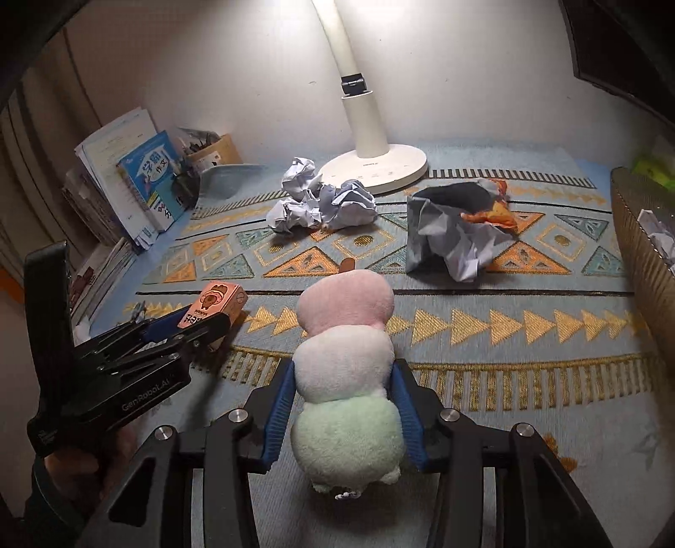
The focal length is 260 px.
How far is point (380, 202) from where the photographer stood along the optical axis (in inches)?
10.99

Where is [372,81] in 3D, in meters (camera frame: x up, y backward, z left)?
(0.337, -0.297, -0.049)

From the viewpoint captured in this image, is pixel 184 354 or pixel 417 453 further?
pixel 184 354

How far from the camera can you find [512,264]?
17.6 centimetres

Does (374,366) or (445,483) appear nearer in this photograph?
(445,483)

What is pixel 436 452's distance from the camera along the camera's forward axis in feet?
0.210

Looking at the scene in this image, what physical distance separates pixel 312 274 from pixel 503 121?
0.388m

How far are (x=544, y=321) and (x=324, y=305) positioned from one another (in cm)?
14.9

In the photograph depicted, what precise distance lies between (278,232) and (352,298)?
0.590ft

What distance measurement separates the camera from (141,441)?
0.526 ft

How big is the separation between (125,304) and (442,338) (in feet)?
1.537

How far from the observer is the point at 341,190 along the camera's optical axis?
24.0 cm

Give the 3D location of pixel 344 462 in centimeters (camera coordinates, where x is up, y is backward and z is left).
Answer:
(-5.8, -8.0, -0.2)

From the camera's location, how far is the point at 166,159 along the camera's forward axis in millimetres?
437

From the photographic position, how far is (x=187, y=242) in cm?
38.1

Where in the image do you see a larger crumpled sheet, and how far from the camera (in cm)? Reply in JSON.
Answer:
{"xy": [447, 236], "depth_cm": 16.1}

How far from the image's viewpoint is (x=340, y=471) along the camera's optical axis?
0.078 meters

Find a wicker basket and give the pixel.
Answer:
(641, 253)

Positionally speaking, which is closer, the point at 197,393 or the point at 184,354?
the point at 184,354
